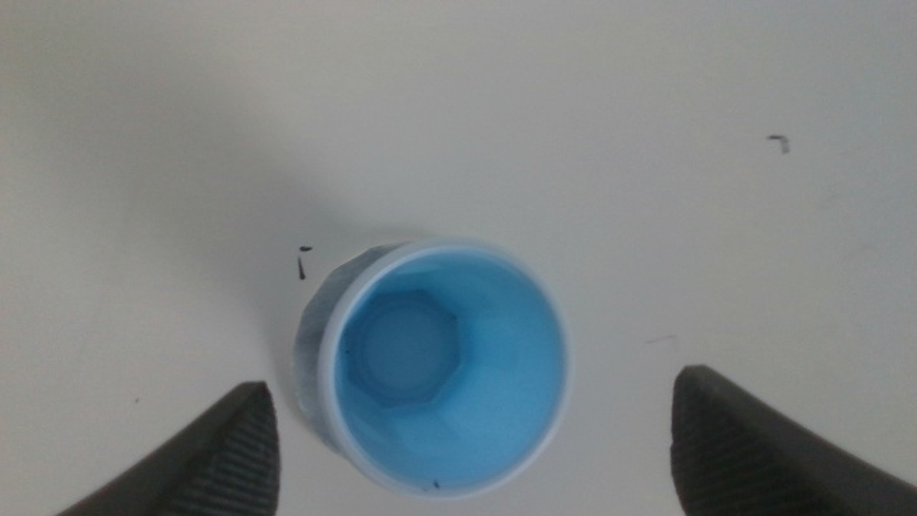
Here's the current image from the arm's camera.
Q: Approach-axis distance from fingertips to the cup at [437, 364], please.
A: 4.3in along the approach axis.
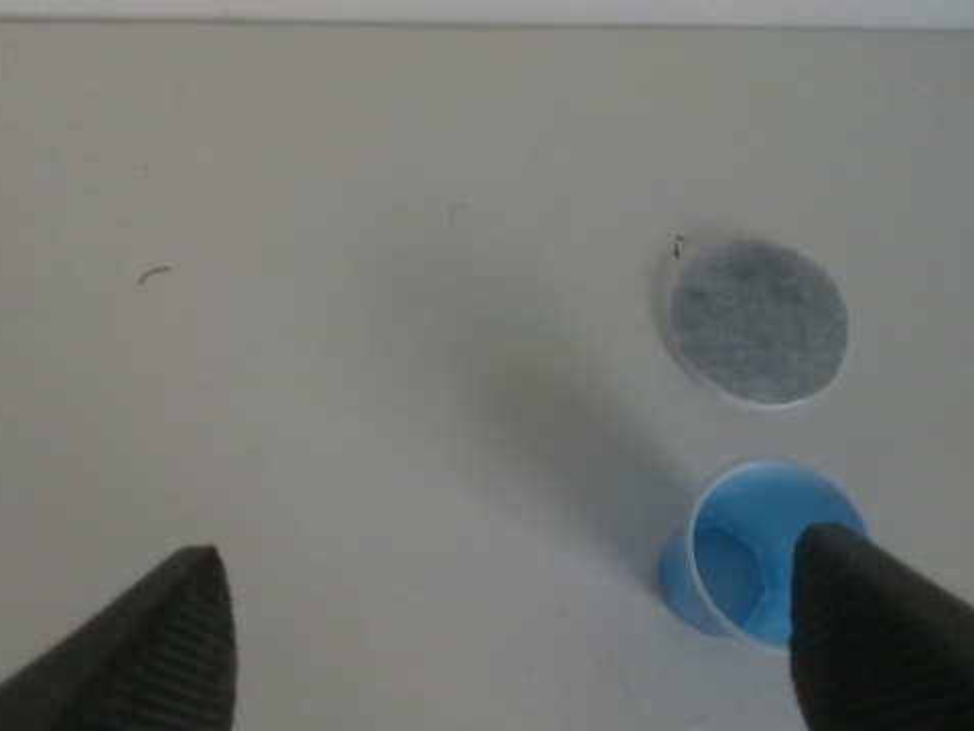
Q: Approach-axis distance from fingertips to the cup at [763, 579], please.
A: 9.5in along the approach axis.
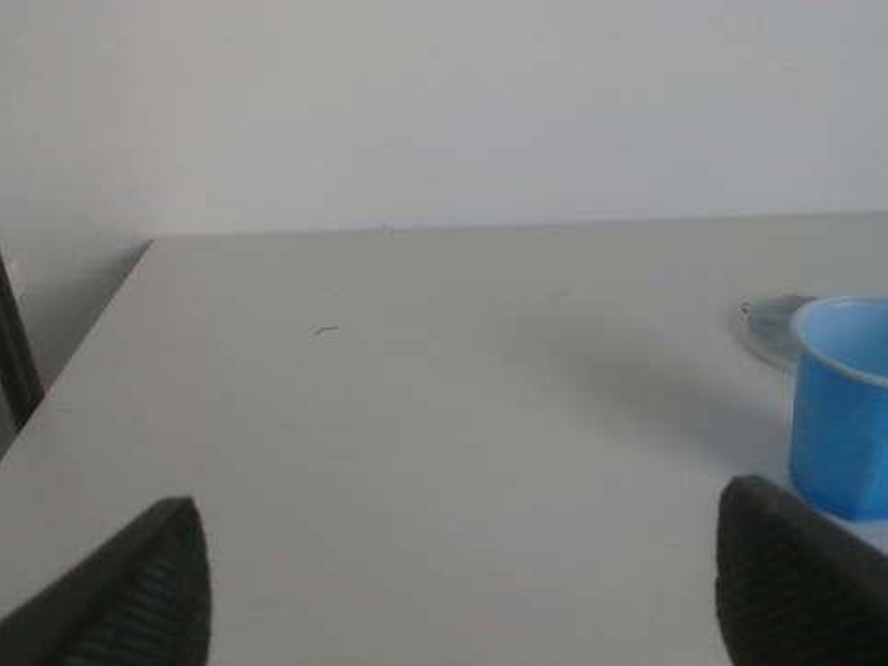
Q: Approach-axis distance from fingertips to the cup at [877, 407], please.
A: 7.2in along the approach axis.
